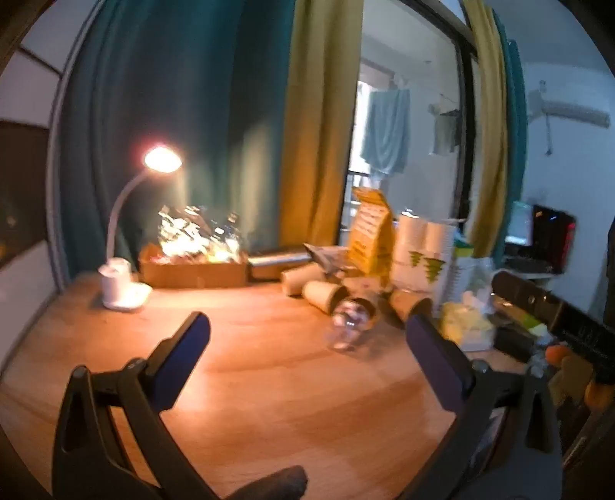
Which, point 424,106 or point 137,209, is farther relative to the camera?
point 424,106

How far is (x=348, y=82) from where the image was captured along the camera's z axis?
48.7 centimetres

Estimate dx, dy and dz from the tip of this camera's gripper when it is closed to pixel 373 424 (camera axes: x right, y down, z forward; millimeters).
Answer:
(84, 179, 92)

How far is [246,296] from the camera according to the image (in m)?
0.464

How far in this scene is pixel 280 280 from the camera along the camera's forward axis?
567 millimetres

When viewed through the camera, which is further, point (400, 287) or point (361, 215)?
point (361, 215)

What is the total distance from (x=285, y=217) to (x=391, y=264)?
0.289 metres

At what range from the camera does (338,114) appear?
0.519 metres

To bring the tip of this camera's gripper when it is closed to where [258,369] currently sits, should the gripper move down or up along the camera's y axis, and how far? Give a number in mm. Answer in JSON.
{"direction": "down", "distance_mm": 127}

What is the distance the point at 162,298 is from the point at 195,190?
286mm

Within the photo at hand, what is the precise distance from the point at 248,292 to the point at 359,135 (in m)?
1.714

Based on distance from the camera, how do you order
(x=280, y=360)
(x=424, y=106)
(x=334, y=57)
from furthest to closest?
(x=424, y=106), (x=334, y=57), (x=280, y=360)

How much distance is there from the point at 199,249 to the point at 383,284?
426 millimetres

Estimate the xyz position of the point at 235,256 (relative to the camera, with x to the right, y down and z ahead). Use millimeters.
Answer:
(-158, 14, 514)

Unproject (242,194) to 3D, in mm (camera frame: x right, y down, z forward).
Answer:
(-155, -137, 558)

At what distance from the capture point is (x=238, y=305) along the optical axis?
42.5 centimetres

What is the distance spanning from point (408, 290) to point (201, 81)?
0.691 m

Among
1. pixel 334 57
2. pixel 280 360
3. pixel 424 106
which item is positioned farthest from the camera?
pixel 424 106

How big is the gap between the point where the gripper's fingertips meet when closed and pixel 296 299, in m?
0.377

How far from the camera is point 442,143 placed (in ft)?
5.659

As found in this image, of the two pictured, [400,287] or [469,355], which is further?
[400,287]

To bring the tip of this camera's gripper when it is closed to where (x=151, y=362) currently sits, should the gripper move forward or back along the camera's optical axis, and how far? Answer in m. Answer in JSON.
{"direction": "back", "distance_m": 0.066}

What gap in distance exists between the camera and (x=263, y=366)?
293mm

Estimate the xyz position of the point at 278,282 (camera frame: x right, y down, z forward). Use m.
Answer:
(-0.064, 0.076, 0.558)

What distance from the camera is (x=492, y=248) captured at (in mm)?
1018

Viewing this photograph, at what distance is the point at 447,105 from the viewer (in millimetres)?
1567

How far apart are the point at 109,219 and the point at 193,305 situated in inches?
12.50
